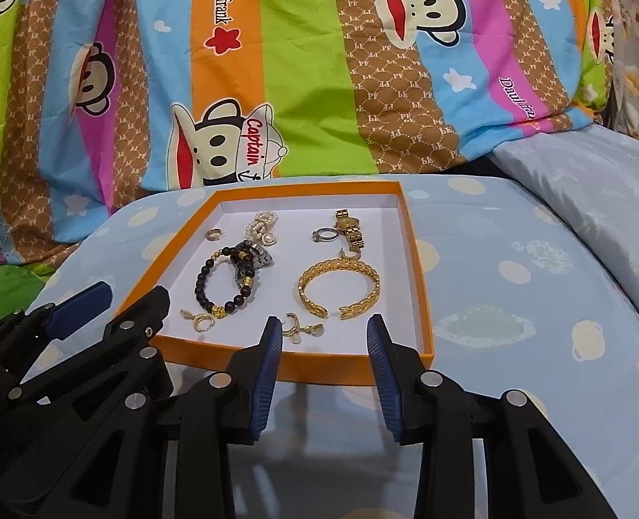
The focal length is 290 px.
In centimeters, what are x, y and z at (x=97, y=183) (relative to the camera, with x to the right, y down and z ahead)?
(-48.0, -16.1, 47.5)

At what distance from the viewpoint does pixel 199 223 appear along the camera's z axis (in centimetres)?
28.6

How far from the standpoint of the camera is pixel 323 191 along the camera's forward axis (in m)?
0.302

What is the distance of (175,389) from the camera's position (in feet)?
0.509

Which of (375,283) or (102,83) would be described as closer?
(375,283)

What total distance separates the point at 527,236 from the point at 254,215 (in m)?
0.293

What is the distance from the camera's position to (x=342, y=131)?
43.5 centimetres

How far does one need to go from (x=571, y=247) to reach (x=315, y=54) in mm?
471

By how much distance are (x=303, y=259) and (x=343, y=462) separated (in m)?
0.166

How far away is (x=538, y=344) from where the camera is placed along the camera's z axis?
14.6 cm

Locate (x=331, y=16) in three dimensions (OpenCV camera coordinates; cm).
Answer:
(1.9, -44.5, 39.5)

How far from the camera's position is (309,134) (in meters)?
0.444

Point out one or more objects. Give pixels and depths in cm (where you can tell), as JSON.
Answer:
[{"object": "gold cuff bangle", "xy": [337, 287]}, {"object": "pale blue quilt", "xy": [603, 201]}, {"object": "dark bead bracelet", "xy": [205, 273]}, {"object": "gold watch", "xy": [350, 224], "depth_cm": 26.6}, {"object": "orange tray", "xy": [414, 262]}]

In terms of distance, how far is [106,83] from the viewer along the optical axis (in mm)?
433

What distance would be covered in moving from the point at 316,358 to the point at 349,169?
34.5 centimetres

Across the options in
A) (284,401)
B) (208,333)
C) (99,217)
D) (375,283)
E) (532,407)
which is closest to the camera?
(532,407)

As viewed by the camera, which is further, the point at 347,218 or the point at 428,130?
the point at 428,130

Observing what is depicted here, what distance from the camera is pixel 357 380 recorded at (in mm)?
147
